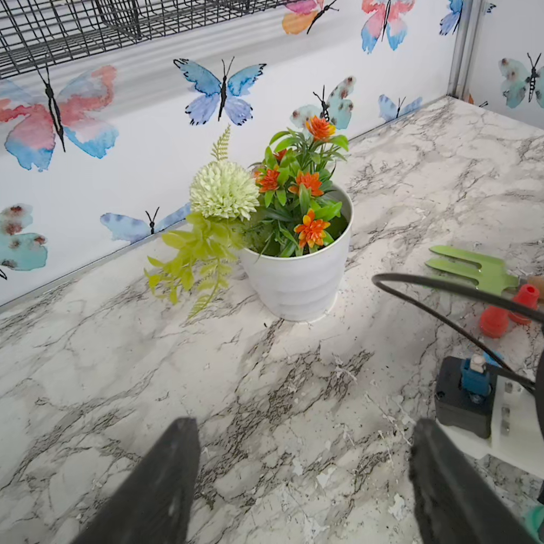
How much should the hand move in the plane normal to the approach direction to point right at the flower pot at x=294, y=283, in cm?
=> The gripper should go 0.3 cm left and 11.7 cm down.
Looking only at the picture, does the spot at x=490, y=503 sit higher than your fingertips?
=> No.
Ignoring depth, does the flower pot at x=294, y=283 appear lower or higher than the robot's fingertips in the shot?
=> In the shot, the flower pot at x=294, y=283 appears higher than the robot's fingertips.
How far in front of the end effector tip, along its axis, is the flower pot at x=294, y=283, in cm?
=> Around 22.8 cm forward.
